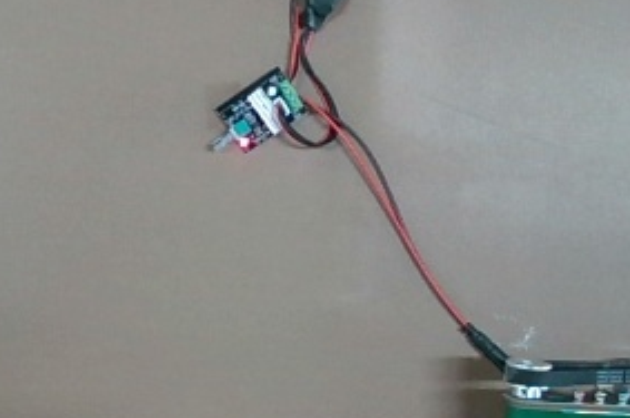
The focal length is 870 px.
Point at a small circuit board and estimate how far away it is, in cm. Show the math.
Location: (257, 114)
Endpoints: (213, 144), (293, 89)
Apparent size = √((293 − 213)² + (144 − 89)²) = 97 px
True size ≈ 6.3 cm
Depth = focal length × true size ÷ apparent size = 870 × 6.3 ÷ 97 = 56.5 cm
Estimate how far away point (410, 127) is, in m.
0.573
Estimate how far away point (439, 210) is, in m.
0.580
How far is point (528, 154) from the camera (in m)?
0.579
